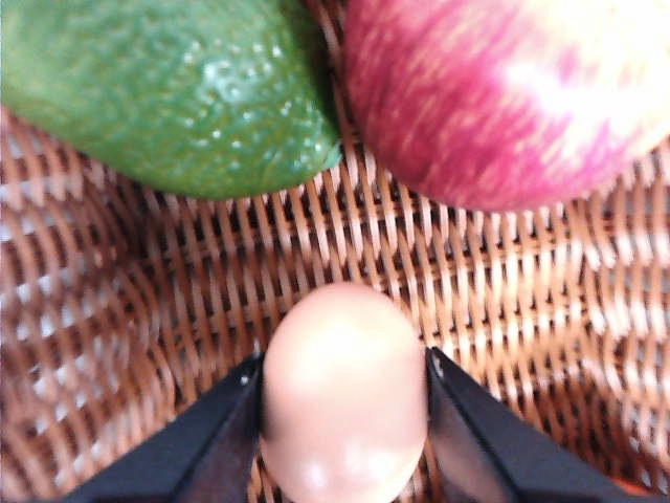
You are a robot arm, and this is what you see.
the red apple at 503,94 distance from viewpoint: 70 mm
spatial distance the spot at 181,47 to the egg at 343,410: 78 mm
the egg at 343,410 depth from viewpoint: 103 mm
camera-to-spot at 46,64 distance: 79 mm
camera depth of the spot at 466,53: 69 mm
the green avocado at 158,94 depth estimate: 83 mm
